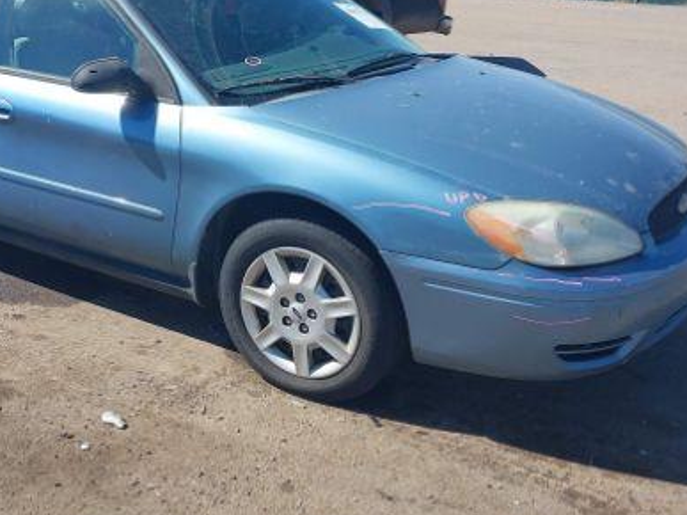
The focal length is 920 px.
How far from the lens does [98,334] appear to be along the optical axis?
3.90 meters

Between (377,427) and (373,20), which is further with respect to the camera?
(373,20)

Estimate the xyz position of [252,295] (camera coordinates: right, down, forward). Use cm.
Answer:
(-34, 14, 344)

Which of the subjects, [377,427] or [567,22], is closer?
[377,427]

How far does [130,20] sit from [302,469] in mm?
1860

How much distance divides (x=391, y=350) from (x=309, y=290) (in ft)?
1.17

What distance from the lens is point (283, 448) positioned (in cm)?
319

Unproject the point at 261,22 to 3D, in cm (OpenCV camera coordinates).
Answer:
(-36, -103, 397)

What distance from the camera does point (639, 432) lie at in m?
3.41

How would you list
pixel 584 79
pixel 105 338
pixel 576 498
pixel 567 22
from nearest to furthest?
1. pixel 576 498
2. pixel 105 338
3. pixel 584 79
4. pixel 567 22

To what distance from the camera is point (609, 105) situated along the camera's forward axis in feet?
13.7

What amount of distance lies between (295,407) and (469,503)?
77 centimetres

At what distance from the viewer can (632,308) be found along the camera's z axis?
308cm

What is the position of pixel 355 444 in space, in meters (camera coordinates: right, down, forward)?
(0.04, 0.64, 3.23)

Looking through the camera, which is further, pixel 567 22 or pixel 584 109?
pixel 567 22

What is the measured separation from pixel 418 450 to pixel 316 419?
384 millimetres

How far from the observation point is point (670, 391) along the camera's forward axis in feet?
12.1

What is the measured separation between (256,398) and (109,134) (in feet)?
3.88

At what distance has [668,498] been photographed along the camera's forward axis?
10.0 feet

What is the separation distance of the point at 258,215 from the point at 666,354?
71.9 inches

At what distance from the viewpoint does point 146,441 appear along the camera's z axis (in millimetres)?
3178

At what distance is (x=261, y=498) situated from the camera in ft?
9.64

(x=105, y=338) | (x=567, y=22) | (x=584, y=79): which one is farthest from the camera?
(x=567, y=22)
